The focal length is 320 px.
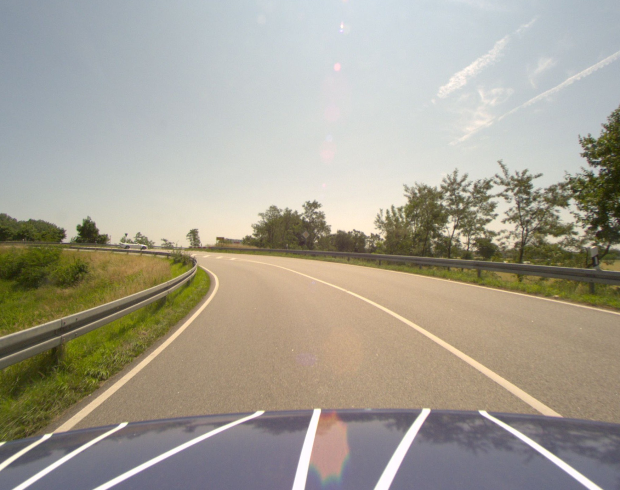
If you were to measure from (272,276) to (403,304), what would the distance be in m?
9.20

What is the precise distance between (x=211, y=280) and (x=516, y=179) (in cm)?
1809

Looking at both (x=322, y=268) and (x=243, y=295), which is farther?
(x=322, y=268)

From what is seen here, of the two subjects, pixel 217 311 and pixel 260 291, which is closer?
pixel 217 311

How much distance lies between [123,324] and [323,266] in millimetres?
16220

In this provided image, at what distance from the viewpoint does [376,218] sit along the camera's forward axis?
27158 millimetres

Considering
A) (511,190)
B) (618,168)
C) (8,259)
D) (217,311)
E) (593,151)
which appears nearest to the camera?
(217,311)

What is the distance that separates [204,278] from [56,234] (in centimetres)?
8228

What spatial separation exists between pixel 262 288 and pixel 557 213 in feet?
54.1

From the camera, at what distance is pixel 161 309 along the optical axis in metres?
7.64

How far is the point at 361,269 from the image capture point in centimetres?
1817

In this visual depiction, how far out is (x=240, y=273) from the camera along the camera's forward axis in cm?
1844

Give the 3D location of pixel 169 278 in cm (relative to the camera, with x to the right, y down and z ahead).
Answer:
(-708, 170, 1638)

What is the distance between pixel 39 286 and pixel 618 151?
1836 inches

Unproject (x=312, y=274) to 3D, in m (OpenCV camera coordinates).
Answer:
(0.11, 1.52, 16.64)

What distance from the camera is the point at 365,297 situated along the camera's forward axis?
9459mm

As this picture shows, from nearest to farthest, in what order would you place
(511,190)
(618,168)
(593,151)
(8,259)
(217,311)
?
(217,311) → (618,168) → (593,151) → (511,190) → (8,259)

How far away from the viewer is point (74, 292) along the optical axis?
2975 centimetres

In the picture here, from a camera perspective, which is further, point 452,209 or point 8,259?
point 8,259

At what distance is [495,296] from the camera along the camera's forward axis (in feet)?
29.3

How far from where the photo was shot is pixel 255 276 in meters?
16.3

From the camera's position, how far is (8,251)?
45480 mm

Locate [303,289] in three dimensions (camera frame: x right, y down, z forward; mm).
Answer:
(-231, 1600, 11425)
